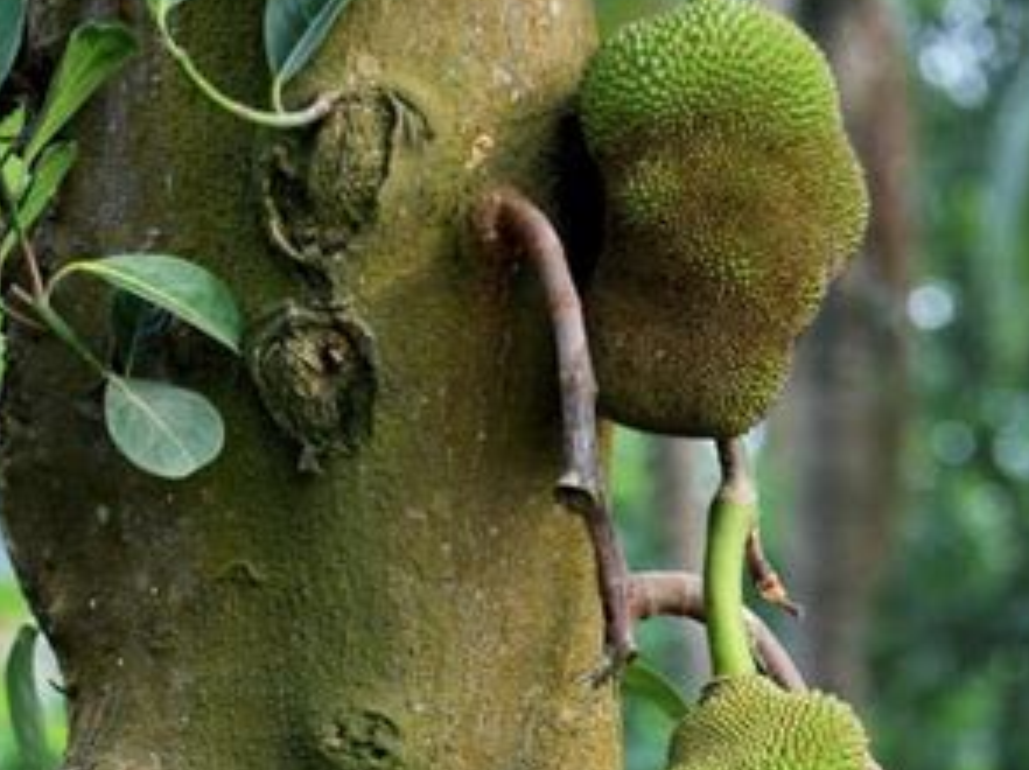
> How wide is the fruit stem at column 729, row 565 from the gripper's point of view (m)?
0.02 m, roughly.
> The fruit stem at column 729, row 565 length (m)?
close to 0.11 m
